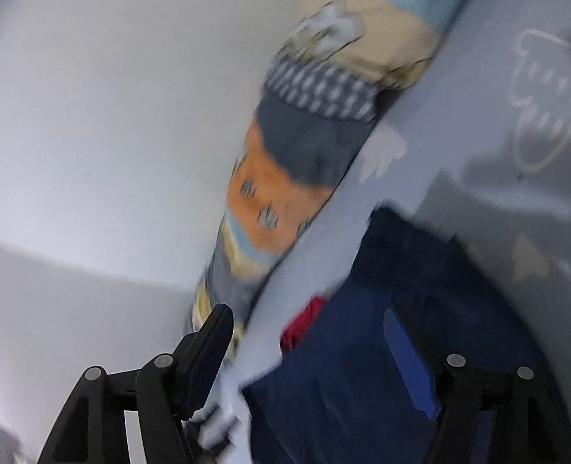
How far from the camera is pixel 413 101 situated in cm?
24.0

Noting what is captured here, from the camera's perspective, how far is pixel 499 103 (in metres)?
0.13

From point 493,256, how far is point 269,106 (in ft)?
1.04

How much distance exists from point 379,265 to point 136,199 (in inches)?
41.58

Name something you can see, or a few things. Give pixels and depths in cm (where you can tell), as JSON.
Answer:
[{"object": "red cloth", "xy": [304, 322]}, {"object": "long patchwork bolster", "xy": [311, 137], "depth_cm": 31.7}]

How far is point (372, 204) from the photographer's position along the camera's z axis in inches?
11.42

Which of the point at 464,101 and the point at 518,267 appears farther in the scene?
the point at 464,101

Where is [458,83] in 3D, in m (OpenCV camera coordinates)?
(0.156, -0.139, 0.176)

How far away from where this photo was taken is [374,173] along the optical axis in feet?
0.97

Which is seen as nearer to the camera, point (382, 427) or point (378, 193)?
point (382, 427)

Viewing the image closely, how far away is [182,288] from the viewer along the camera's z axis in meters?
1.39

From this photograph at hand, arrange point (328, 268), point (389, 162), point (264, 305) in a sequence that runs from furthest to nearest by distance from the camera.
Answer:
point (264, 305), point (328, 268), point (389, 162)

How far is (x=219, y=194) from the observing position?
1030mm

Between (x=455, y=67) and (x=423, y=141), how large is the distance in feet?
0.29

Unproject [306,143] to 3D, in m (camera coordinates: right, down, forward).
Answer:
(0.026, -0.114, 0.326)

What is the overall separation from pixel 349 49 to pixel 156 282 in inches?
56.32

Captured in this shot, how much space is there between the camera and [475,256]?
151 millimetres

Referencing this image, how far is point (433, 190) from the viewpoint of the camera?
0.667 ft
